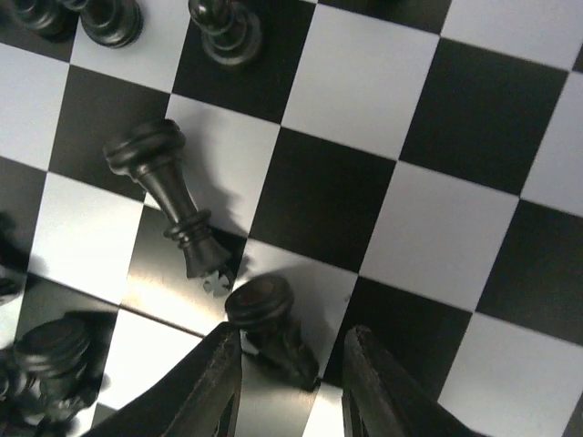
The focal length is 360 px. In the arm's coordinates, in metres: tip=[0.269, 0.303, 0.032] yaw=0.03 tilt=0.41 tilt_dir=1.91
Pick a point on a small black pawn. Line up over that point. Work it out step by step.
Small black pawn: pixel (230, 26)
Where the gripper would land: (296, 338)
Offset right in the picture: about -0.012 m
Offset up in the picture: about 0.075 m
Picture right, in the arm's axes = (cos(yaw), sin(yaw)) = (cos(0.03), sin(0.03)) = (1.000, 0.030)
Picture up, in the arm's axes = (-sin(yaw), cos(yaw)) = (-0.030, 1.000)
Move = offset right * picture right + offset up * picture up = -0.012 * (1.000, 0.030) + 0.075 * (-0.030, 1.000) = (-0.014, 0.075) m
New position = tip + move = (0.269, 0.303) + (-0.014, 0.075) = (0.255, 0.378) m
Distance to move = sqrt((-0.014)^2 + 0.075^2) = 0.076 m
Lined up before the move (within 0.02 m)? 0.076 >= 0.02, so no
